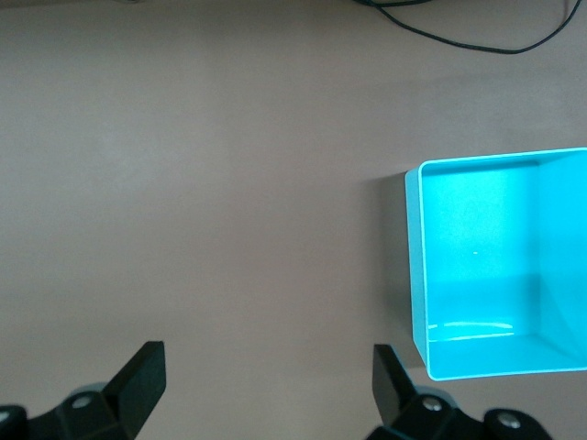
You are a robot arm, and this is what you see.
Q: Can you tell how far point (312, 274) is from the camera? Roughly is fine. Spell it out.
A: Sixty centimetres
Q: Has point (369, 407) got more than 32 centimetres of space between it and the camera?
A: Yep
Q: Checking: how far is point (35, 129) from my camera right now? Roughly is fine. Spell it out.
A: Fifty-eight centimetres
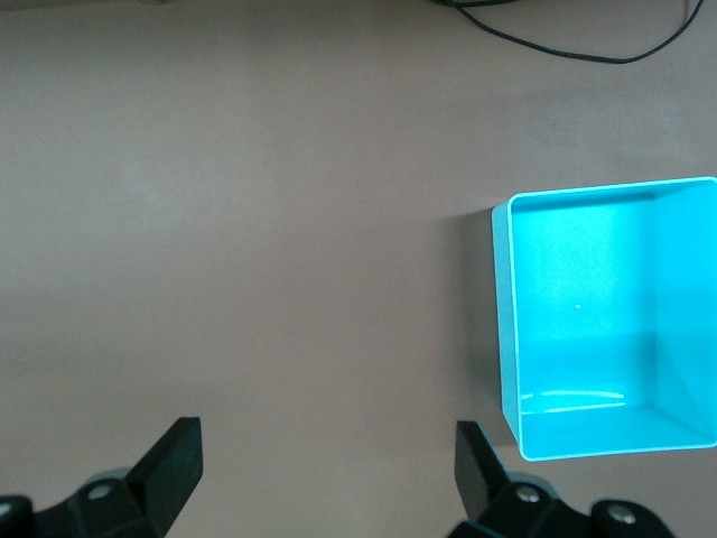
Q: Can you tell how far point (31, 259) is from the camera? Roughly is fine. Spell it out.
A: Sixty centimetres
Q: Has point (369, 380) got more than 30 centimetres of space between it and the camera?
A: Yep
Q: Checking: how far is point (678, 360) from my camera right now? Roughly is fine. Spell it out.
A: Fifty-eight centimetres
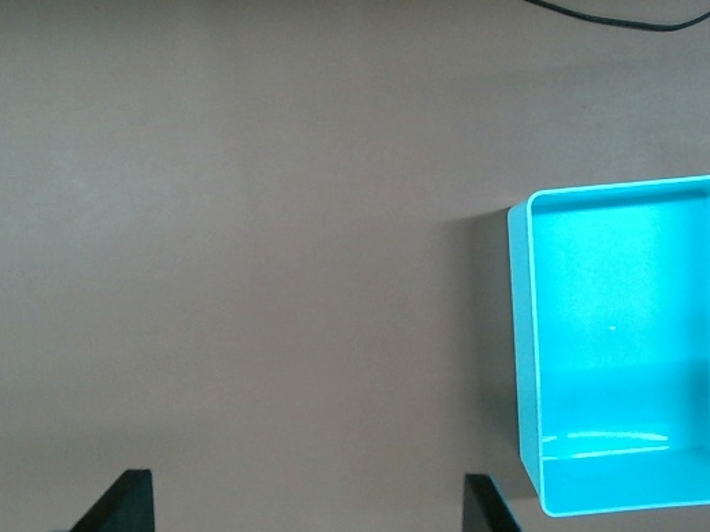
Q: Can you tell how far point (324, 185) is from the camera? Roughly is fine. Spell it out.
A: Fifty-nine centimetres
Q: Has point (238, 125) got more than 30 centimetres of space between it and the camera?
A: Yep
Q: Checking: how far is point (703, 354) from my camera right now? Roughly is fine. Spell it out.
A: Sixty centimetres
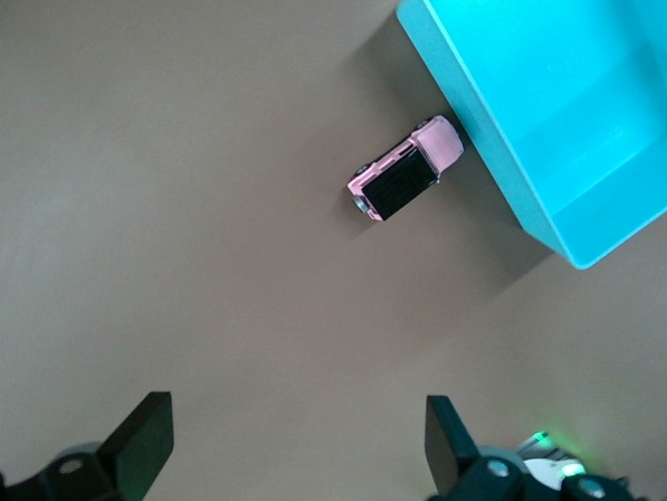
Q: Can you tell how far point (504, 154) is from the camera? Roughly is fine. Spell it out.
A: Thirty-nine centimetres
Q: Has point (544, 112) got more than 70 centimetres of space between it and the camera?
A: Nope
Q: Checking: how far is point (302, 423) from my camera right now? Roughly is fine. Spell it out.
A: Fifty-six centimetres
